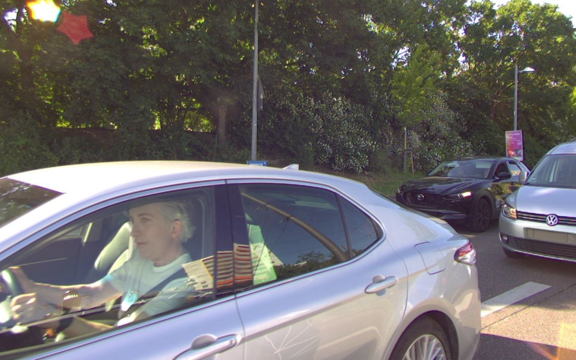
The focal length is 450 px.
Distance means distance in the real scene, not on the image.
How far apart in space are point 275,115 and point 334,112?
3438 mm

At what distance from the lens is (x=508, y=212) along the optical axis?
22.6 feet

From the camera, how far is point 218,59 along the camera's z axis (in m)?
13.6

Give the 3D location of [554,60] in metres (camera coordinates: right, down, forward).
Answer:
(16.10, -6.96, 27.85)

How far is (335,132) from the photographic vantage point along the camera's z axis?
2033 cm

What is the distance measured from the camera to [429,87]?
26955 mm

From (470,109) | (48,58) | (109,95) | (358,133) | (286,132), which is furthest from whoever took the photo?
(470,109)

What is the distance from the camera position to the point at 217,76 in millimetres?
16151

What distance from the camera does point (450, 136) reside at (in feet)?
91.0

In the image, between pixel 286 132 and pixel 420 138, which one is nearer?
pixel 286 132

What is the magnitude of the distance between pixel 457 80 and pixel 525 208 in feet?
85.7

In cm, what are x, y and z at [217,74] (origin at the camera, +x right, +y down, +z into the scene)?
(-251, -363, 1575)

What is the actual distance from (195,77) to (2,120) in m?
6.42

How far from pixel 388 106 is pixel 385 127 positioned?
3.97 feet

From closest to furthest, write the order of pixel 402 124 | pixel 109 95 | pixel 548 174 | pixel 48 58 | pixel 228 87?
pixel 548 174, pixel 48 58, pixel 109 95, pixel 228 87, pixel 402 124

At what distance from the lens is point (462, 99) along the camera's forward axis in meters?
33.4

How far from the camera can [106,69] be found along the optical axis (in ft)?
38.0

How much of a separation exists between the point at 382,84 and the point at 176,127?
1445 cm

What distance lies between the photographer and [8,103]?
49.5ft

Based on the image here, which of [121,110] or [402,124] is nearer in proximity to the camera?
[121,110]

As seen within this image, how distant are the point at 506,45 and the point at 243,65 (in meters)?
19.1

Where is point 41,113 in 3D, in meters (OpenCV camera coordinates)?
(-9.29, -2.40, 16.41)
